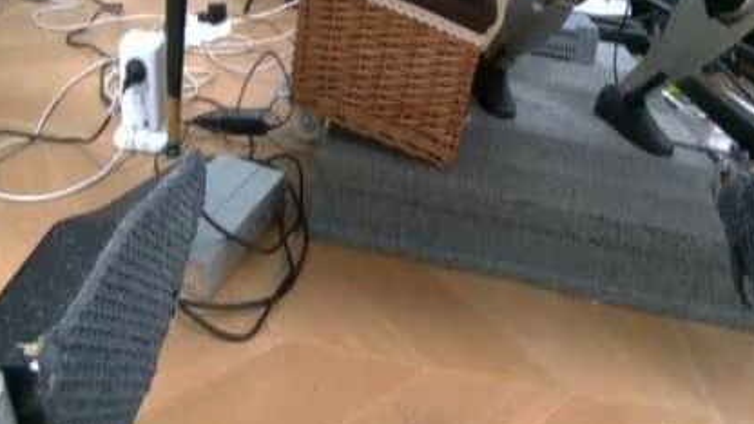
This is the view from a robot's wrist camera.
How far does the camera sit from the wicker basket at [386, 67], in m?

0.946 meters

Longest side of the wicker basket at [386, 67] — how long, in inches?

11.3 inches

